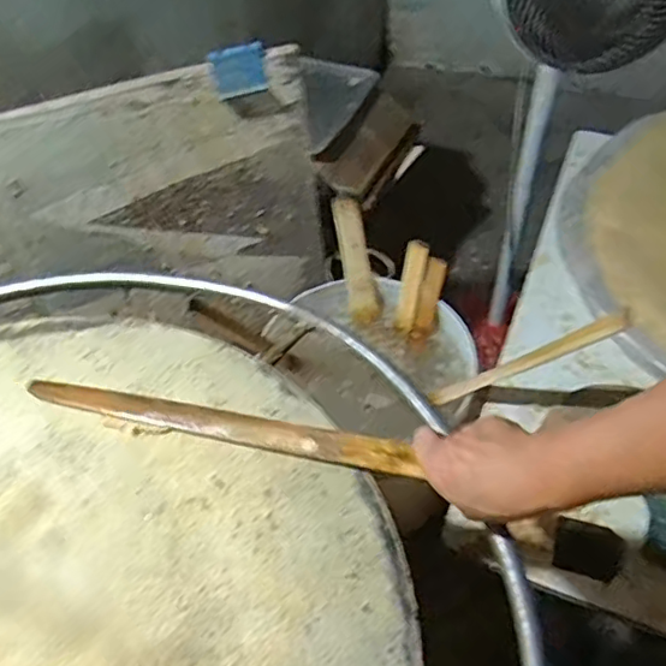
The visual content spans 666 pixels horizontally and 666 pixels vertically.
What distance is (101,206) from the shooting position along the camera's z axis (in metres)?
0.901

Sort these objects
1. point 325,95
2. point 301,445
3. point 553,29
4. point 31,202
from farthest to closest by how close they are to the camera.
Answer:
point 325,95, point 553,29, point 31,202, point 301,445

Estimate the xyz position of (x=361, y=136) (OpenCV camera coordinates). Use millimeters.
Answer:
(58, -406, 1388)

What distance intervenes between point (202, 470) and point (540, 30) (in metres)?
0.792

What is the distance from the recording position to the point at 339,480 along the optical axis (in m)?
0.573

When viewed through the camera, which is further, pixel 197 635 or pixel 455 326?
pixel 455 326

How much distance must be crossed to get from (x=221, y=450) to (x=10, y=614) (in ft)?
0.663

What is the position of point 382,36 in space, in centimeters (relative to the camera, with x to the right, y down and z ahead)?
(19.9, -118.4, 268.3)

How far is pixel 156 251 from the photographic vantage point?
97.5cm

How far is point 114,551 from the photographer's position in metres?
0.539

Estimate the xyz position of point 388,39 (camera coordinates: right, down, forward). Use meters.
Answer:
(0.224, -1.177, 2.690)

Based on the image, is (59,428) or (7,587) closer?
(7,587)

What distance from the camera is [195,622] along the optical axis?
50.1cm

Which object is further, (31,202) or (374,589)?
(31,202)

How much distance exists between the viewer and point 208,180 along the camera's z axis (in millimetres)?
929

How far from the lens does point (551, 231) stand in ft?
3.339

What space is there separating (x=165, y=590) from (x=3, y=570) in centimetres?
13.5

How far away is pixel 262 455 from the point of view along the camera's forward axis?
1.920ft

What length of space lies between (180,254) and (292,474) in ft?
1.700

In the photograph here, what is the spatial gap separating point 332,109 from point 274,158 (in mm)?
668

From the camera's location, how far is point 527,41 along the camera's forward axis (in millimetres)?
979

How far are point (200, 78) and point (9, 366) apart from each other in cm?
42.0

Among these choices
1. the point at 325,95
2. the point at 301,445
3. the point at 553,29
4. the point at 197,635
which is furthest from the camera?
the point at 325,95
